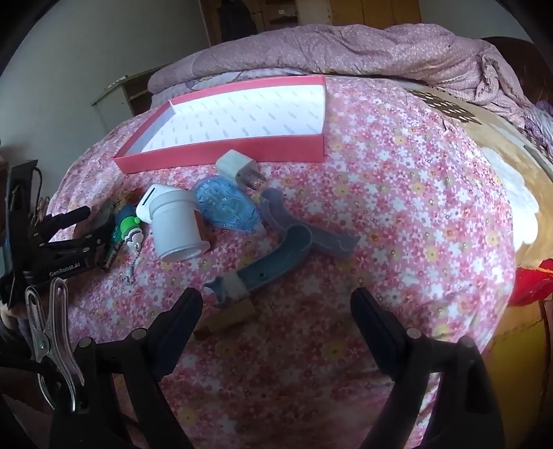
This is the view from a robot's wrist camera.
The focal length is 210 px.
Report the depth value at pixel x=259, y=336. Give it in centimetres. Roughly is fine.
12 cm.

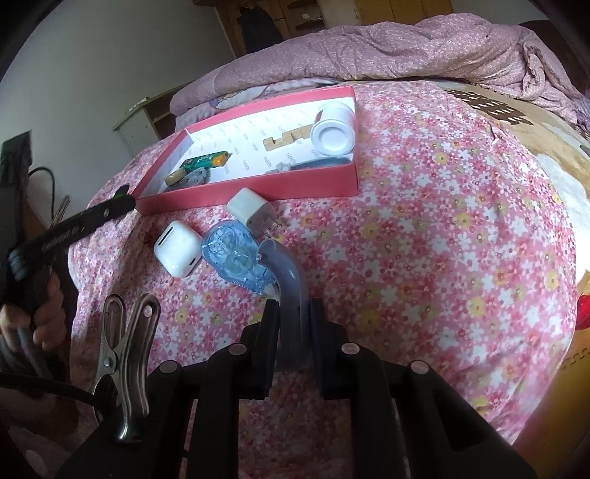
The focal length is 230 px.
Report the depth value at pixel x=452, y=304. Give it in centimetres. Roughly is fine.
11 cm.

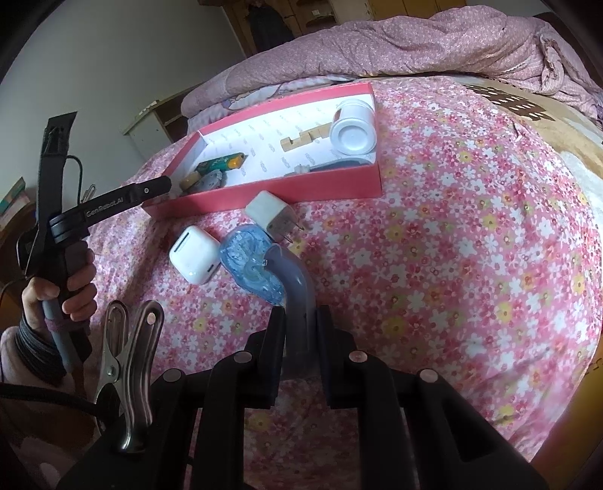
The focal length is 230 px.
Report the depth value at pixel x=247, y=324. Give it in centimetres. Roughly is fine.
15 cm.

